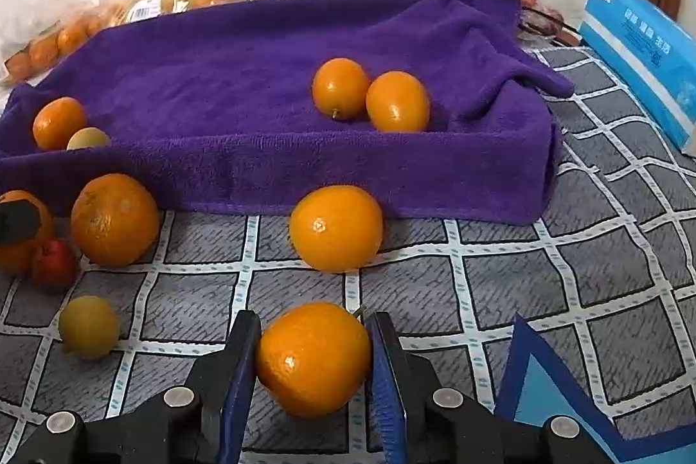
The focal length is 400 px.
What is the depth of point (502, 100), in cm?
17.1
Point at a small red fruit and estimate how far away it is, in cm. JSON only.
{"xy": [54, 267], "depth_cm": 14.9}
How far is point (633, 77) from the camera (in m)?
0.203
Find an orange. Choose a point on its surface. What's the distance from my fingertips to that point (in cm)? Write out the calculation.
Where the fingertips would meet: at (316, 331), depth ≈ 12.9 cm
Orange: at (336, 227), depth ≈ 13.6 cm
Forward = object depth - fingertip depth = 13.6 - 12.9 = 0.7 cm
Right of the fingertips ≈ 0.7 cm
Down from the fingertips ≈ -3.5 cm
Distance = √(forward² + right² + down²) = √(0.7² + 0.7² + (-3.5)²) = 3.6 cm
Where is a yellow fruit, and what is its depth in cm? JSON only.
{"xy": [89, 325], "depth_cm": 12.5}
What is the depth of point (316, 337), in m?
0.099
